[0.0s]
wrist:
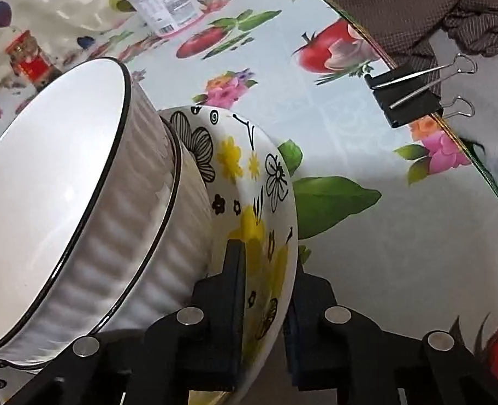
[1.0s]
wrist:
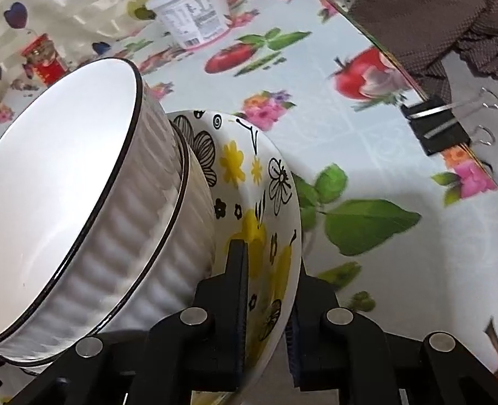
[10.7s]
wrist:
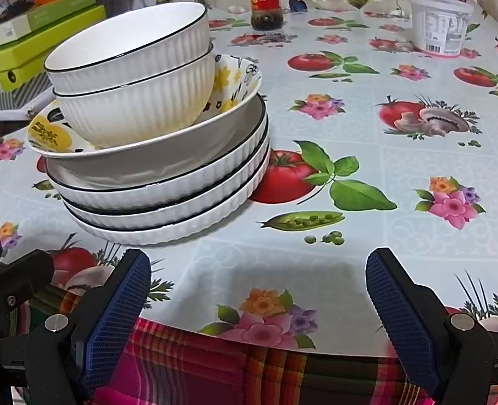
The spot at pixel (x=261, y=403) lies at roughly 16.1 centimetres from the camera.
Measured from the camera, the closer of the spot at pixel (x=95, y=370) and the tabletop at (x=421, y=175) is the spot at pixel (x=95, y=370).
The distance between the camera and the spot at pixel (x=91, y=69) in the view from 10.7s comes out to 15.5 centimetres.
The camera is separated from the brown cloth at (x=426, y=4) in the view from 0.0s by 42.5 centimetres.
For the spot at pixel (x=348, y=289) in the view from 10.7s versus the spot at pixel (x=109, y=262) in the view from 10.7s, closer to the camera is the spot at pixel (x=348, y=289) in the view from 10.7s.
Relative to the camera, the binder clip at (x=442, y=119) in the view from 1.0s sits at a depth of 18.8 centimetres.
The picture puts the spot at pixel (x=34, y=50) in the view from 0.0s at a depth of 49.6 centimetres.
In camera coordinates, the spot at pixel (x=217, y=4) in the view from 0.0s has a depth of 42.0 centimetres.
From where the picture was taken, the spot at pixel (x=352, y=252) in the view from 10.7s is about 20.7 centimetres away.
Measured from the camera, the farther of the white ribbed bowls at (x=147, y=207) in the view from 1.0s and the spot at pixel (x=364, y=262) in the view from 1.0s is the spot at pixel (x=364, y=262) in the view from 1.0s.
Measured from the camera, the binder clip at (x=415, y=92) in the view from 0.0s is 16.7 centimetres away.
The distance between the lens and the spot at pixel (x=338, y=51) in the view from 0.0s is 22.6 centimetres.
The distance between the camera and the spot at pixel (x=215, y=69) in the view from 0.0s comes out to 28.9 centimetres.
